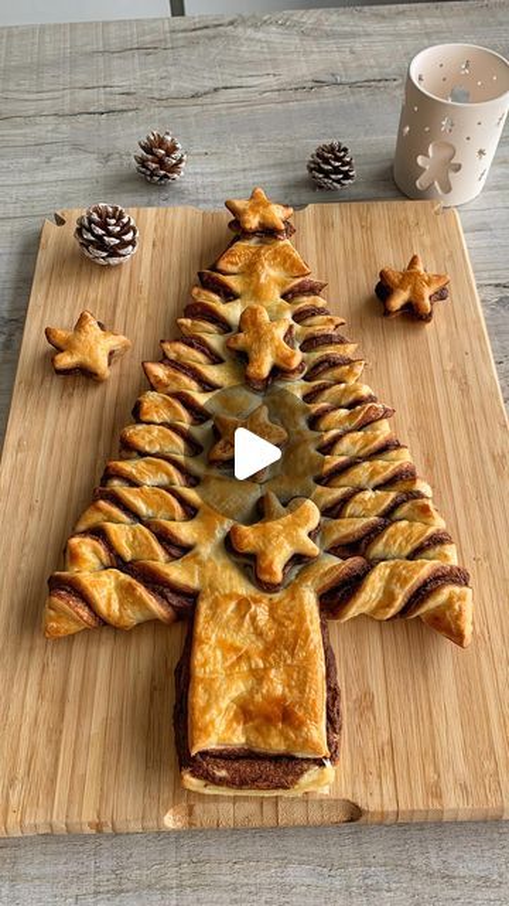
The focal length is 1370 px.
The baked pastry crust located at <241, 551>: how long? About 38.3 centimetres.
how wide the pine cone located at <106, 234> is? About 4.7 centimetres.
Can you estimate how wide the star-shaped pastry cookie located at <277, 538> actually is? About 5.9 centimetres.
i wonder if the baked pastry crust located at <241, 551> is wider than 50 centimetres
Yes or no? No.
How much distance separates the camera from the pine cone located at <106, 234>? About 104.1 centimetres.
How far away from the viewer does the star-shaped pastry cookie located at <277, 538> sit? About 86.7 centimetres.
